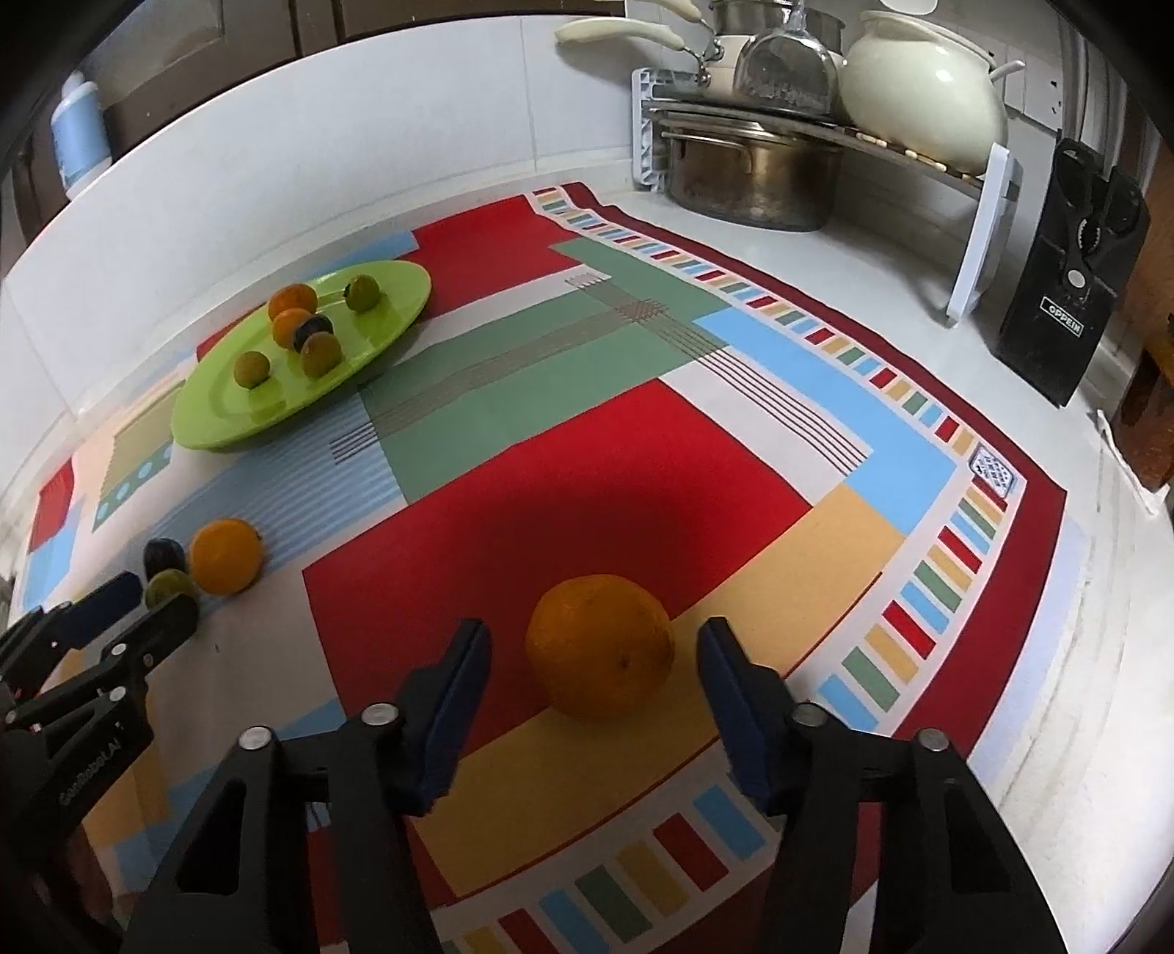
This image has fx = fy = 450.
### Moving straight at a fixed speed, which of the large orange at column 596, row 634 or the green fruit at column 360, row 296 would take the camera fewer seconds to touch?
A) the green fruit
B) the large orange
B)

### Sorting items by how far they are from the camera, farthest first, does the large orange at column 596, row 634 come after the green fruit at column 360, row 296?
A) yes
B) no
A)

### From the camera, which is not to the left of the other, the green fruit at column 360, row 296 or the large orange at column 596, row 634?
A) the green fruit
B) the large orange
B)

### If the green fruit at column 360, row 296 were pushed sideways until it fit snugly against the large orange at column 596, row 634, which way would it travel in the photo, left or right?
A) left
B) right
B)

